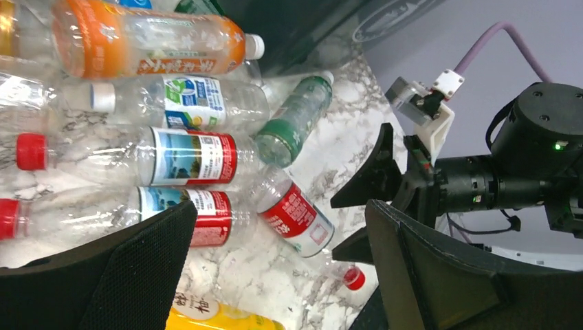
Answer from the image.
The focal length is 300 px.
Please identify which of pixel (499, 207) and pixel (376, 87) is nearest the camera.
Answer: pixel (499, 207)
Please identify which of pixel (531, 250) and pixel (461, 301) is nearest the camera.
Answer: pixel (461, 301)
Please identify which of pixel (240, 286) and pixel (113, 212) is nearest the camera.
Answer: pixel (113, 212)
